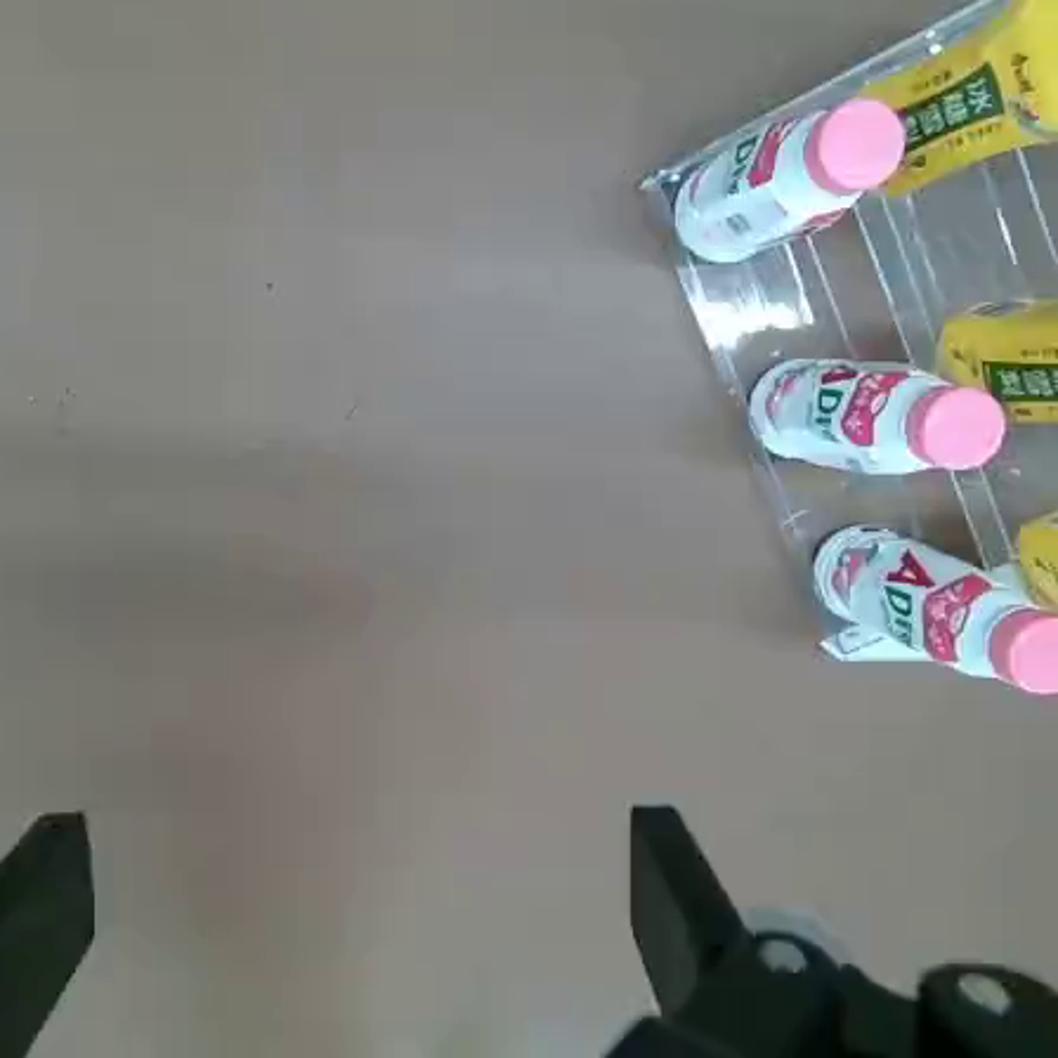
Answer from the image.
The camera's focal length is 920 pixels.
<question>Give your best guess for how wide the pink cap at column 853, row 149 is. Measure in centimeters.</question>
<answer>4.0 centimeters</answer>
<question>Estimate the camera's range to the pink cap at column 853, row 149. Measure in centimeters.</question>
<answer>40.8 centimeters</answer>
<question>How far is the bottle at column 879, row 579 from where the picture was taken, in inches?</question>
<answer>21.6 inches</answer>
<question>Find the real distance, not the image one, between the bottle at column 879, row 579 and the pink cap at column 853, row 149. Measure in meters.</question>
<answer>0.264 meters</answer>
